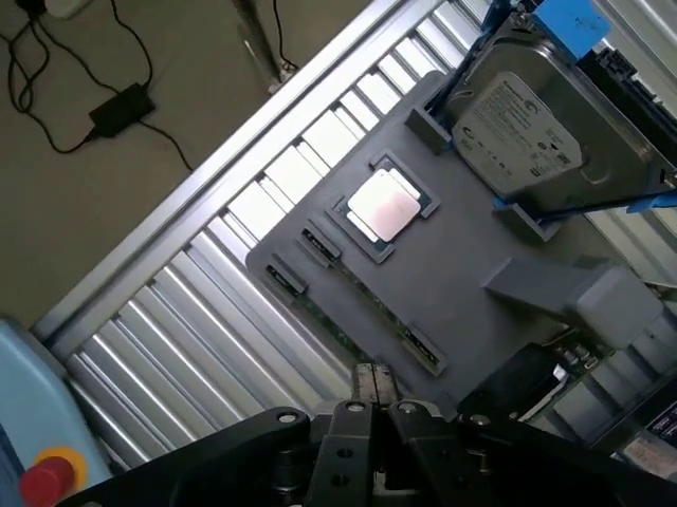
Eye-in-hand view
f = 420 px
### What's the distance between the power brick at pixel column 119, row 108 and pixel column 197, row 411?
108.6cm

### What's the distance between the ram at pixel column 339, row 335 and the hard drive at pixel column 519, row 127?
18.6cm

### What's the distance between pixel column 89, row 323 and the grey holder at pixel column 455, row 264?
28.8cm

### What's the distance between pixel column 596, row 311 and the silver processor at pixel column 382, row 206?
15.7cm

